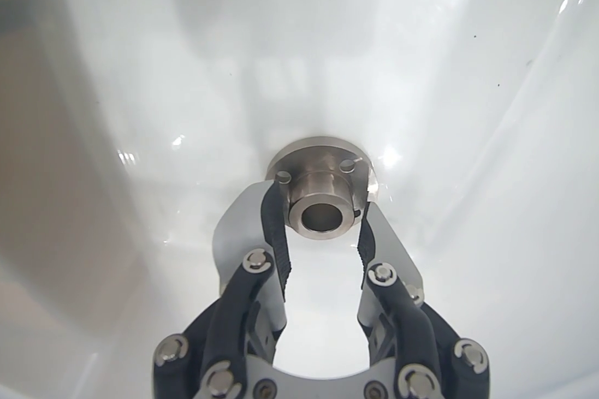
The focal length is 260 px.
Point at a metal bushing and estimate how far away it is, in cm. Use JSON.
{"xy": [327, 182], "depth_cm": 12.0}
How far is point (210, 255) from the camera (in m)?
0.166
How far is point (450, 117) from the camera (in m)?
0.112
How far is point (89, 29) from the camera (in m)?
0.085
